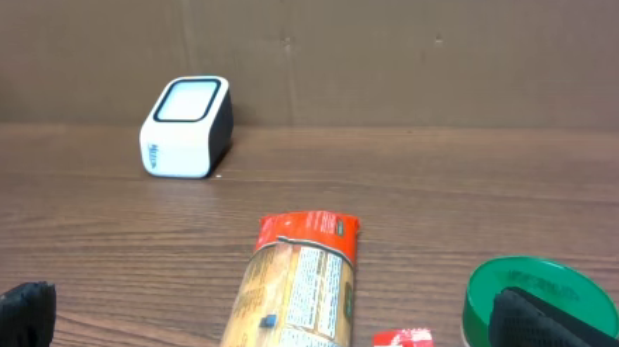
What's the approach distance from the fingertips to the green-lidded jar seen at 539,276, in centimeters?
About 11.2 cm
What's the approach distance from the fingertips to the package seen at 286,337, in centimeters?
About 12.9 cm
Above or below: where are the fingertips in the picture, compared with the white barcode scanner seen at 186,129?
Below
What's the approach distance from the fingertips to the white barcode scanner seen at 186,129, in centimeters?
About 41.0 cm
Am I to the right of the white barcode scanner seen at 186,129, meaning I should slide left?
Yes
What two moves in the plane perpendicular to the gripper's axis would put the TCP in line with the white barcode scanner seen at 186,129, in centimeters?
Left 10.4 cm, then down 13.5 cm
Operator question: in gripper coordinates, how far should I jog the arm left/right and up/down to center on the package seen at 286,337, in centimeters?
Right 0.6 cm, then down 15.1 cm
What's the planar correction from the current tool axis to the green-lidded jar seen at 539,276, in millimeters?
Right 135 mm, then down 88 mm
